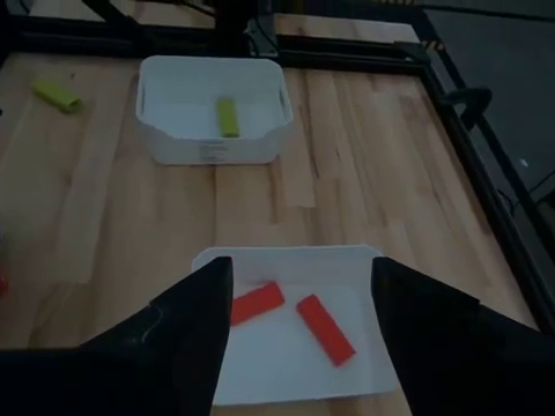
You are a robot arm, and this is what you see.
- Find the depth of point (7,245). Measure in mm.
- That's 417 mm.
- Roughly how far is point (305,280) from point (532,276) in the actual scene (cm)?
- Somewhere around 29.6 cm.
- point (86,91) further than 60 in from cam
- No.
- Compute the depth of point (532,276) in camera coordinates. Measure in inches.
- 18.8 in from the camera.
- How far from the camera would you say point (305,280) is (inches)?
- Roughly 17.0 in from the viewpoint.
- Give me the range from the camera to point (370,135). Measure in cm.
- Roughly 60.9 cm from the viewpoint.
